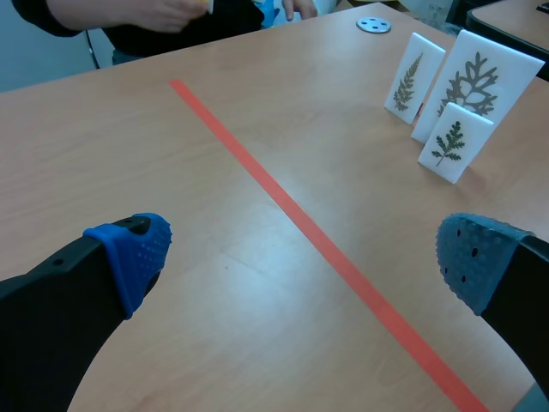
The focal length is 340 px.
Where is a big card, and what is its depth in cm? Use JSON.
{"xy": [473, 83], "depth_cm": 39.9}
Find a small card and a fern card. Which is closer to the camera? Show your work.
Small card: at (448, 142), depth: about 41.2 cm
Fern card: at (411, 79), depth: about 48.2 cm
Comparison: 41.2 < 48.2
Closer to the camera: small card
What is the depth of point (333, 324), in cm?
30.8
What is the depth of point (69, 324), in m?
0.073
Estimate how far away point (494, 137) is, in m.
0.506
